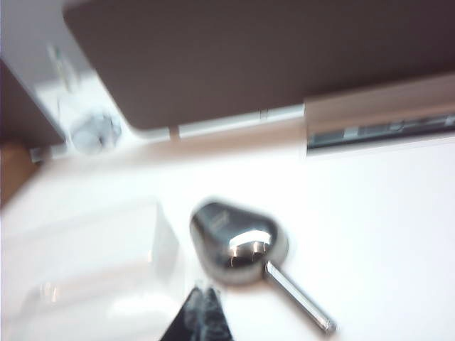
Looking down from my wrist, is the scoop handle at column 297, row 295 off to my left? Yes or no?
No.

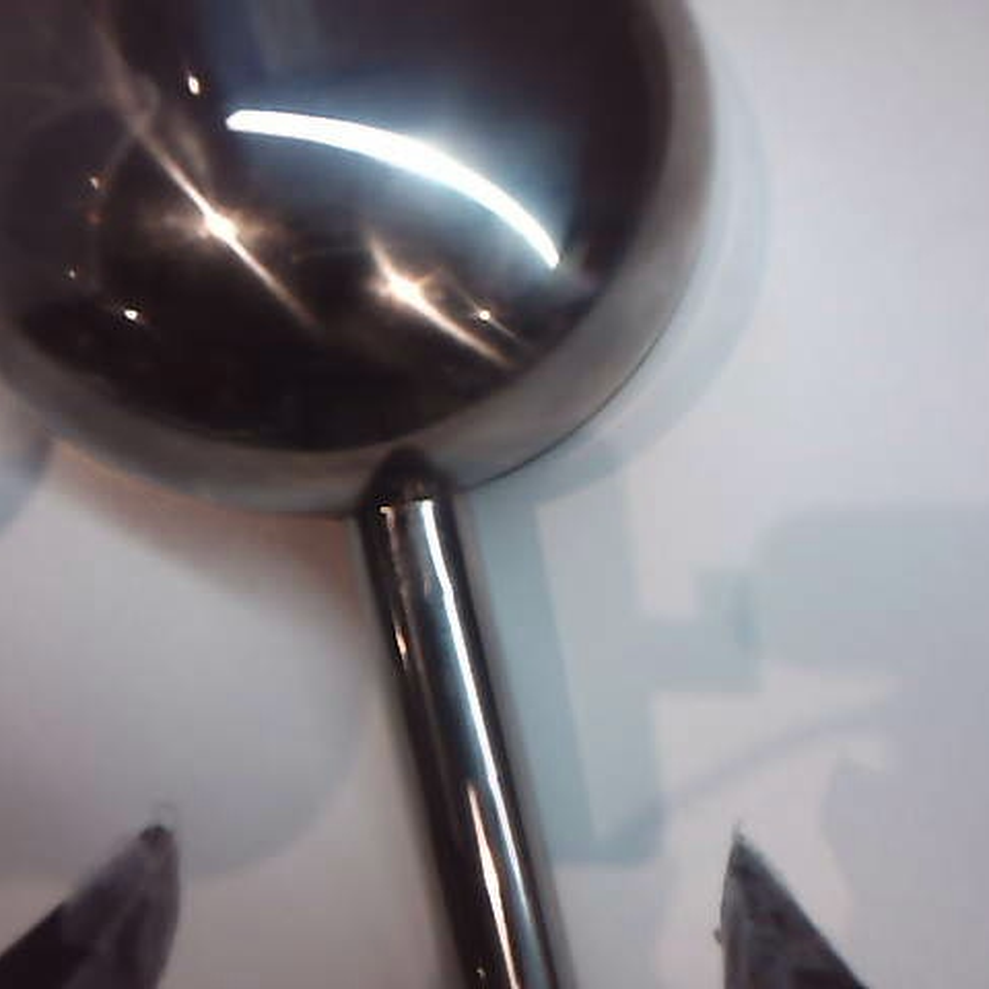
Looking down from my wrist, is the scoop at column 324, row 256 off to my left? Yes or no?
Yes.

